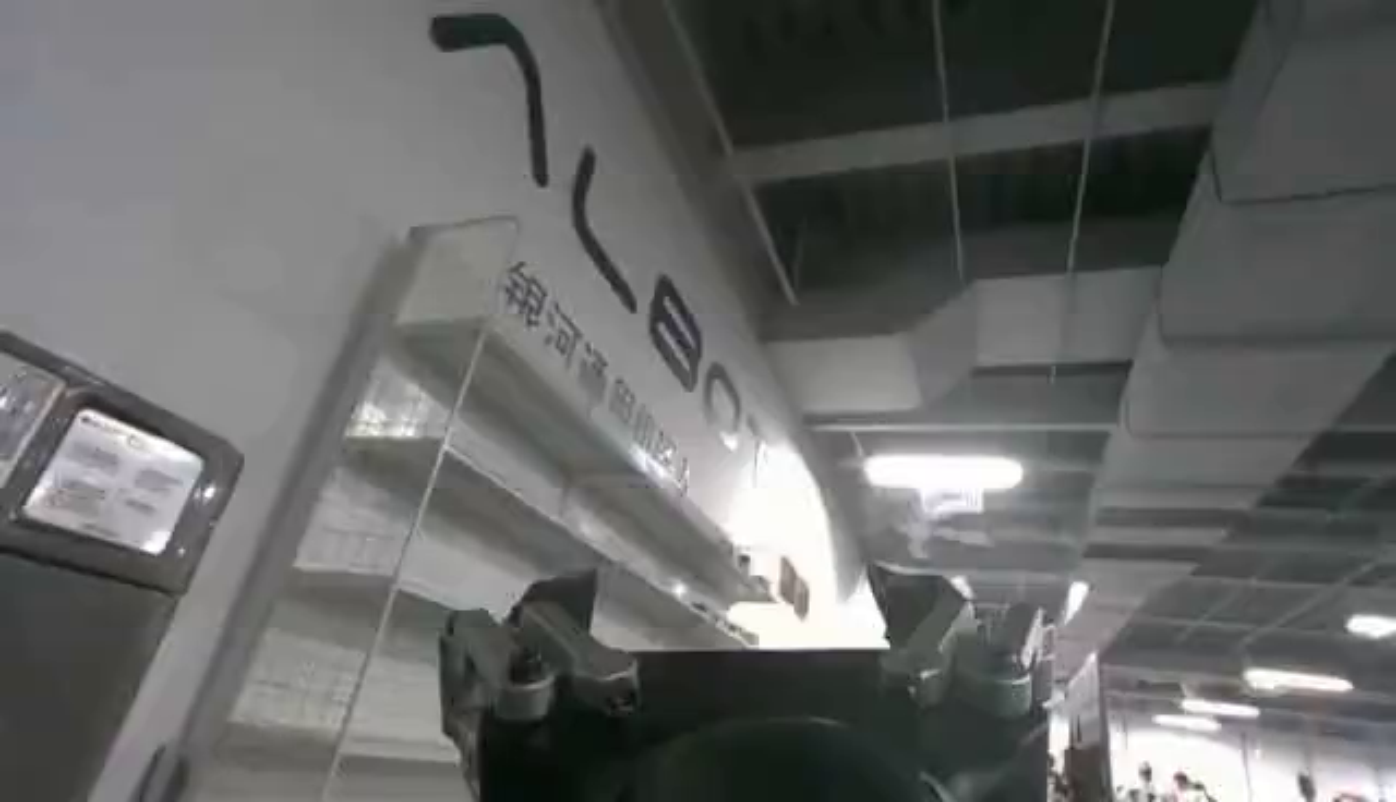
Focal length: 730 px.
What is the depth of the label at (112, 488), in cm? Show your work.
Physical span ≈ 8.0 cm
Edges: (93, 535), (137, 430)
Span in pixels = √((137 − 93)² + (535 − 430)²) = 114 px
Distance = focal length × physical span / span in pixels = 730 × 8.0 / 114 = 51.2 cm
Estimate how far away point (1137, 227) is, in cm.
462.8
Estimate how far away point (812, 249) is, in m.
6.14
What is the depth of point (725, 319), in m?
4.96
